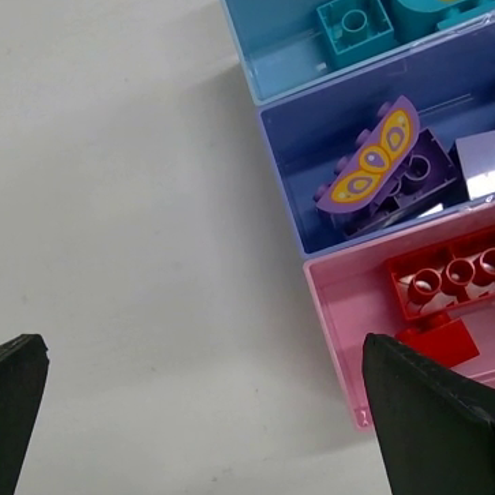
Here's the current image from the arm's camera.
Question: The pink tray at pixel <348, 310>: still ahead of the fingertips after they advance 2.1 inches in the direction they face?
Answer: Yes

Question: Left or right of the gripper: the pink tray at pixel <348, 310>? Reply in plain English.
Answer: Horizontally, the pink tray at pixel <348, 310> is offset from the gripper to the right.

